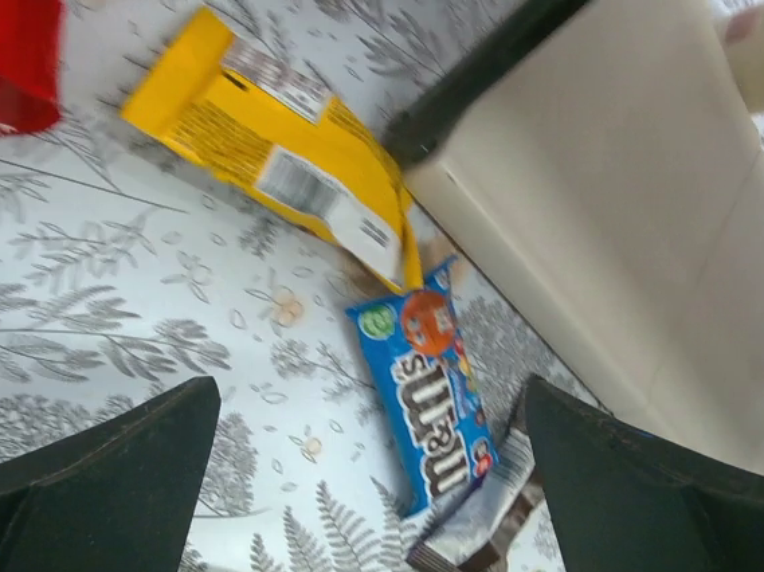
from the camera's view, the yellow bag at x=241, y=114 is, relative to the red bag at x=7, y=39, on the right.
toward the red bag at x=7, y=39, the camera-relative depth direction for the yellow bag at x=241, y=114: closer
